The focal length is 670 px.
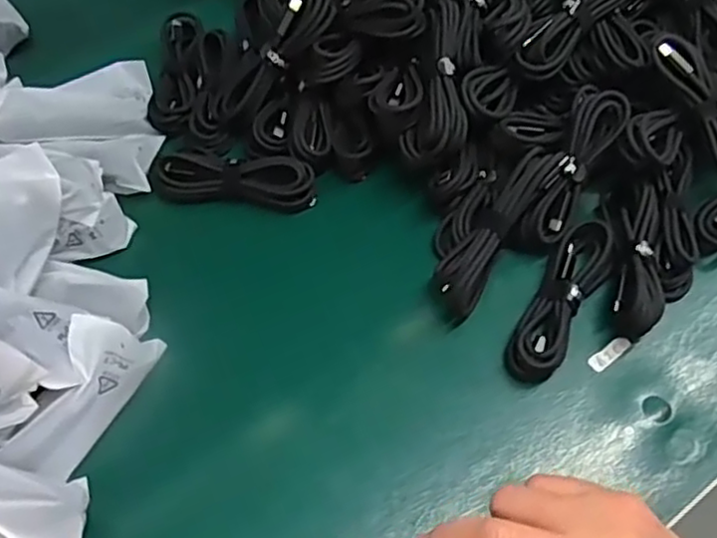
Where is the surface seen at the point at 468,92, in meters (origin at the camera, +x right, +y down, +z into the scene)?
(0.070, -0.113, 0.430)

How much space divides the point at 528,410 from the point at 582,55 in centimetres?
25.4

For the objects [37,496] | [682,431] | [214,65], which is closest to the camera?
[37,496]

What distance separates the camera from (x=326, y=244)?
45.7cm

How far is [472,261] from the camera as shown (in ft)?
1.30

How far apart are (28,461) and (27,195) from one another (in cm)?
15.3

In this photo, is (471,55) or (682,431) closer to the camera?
(682,431)

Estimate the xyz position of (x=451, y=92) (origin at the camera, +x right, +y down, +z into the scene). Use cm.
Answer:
(6.0, -11.4, 43.2)

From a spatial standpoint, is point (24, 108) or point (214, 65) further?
point (214, 65)

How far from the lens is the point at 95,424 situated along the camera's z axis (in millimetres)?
374

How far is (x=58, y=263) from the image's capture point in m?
0.42

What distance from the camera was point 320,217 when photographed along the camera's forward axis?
0.46m

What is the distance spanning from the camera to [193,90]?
49.6cm

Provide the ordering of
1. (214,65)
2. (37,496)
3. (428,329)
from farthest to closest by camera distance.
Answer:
(214,65) → (428,329) → (37,496)

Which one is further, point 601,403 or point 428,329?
point 428,329

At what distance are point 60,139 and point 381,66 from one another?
0.746 feet

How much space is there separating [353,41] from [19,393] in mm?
307

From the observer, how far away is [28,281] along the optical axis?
1.303ft

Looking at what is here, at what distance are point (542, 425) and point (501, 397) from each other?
29 millimetres

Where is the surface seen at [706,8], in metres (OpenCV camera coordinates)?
(0.248, -0.186, 0.479)

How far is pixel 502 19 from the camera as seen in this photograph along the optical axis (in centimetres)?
44.5

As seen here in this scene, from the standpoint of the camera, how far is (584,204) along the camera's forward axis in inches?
18.81

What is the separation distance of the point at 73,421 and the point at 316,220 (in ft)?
0.65
